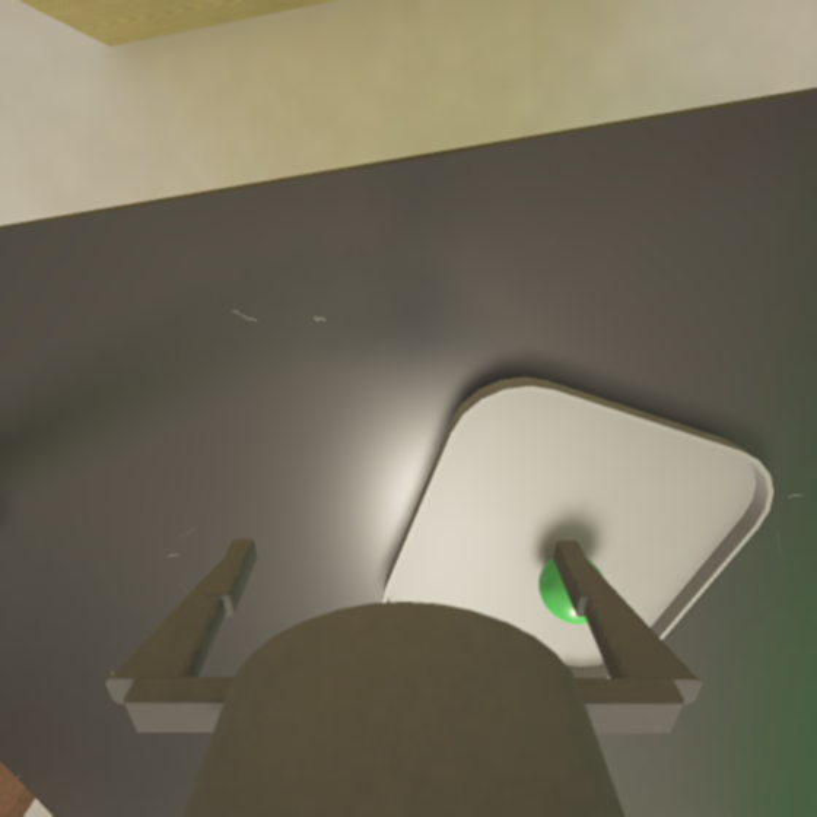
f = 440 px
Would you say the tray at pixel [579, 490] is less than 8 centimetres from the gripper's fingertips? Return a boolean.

False

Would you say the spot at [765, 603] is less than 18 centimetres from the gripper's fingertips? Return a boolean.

False

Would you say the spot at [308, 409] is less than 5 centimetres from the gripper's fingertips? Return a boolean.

False

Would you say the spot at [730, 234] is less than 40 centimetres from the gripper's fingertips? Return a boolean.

True

